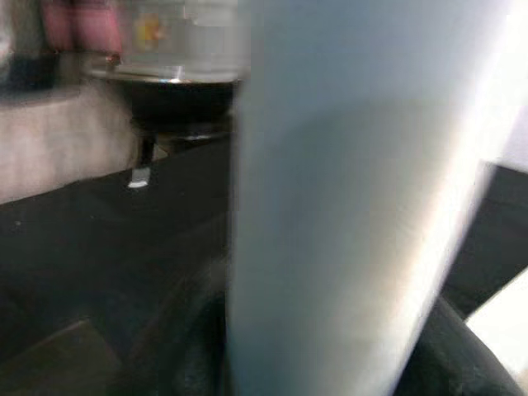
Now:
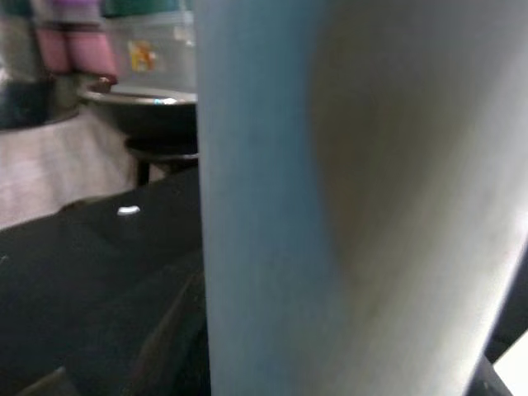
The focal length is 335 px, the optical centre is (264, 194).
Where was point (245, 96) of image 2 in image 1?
out of view
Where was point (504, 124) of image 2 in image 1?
out of view
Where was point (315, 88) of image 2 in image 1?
out of view
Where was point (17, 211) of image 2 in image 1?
[20, 187]
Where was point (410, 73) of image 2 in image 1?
out of view
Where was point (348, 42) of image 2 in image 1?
out of view
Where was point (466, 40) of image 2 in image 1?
out of view
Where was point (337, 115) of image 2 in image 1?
out of view
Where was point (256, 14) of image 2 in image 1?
out of view
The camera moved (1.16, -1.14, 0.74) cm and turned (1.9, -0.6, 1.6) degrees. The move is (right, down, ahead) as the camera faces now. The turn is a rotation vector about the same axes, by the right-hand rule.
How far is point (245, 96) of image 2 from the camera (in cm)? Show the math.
Match in image 1: out of view, so can't triangulate
Estimated depth ≈ 5.1 cm
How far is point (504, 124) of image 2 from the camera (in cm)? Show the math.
Match in image 1: out of view, so can't triangulate
Estimated depth ≈ 4.8 cm
